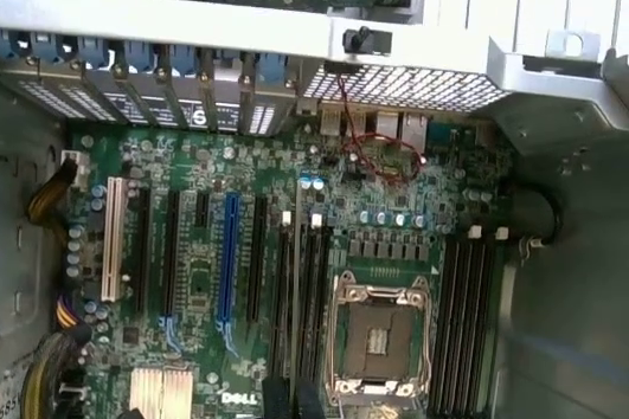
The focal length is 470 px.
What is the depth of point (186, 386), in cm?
34.2
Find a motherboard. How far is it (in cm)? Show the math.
Position in the image: (233, 259)
Edge pixels: (65, 289), (440, 278)
Size in pixels = sqrt((440 - 65)^2 + (289 - 278)^2) = 375 px
Real size: about 27.7 cm
Distance = focal length * real size / size in pixels = 470 * 27.7 / 375 = 34.7 cm
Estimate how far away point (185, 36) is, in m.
0.181
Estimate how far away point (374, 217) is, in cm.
34.2
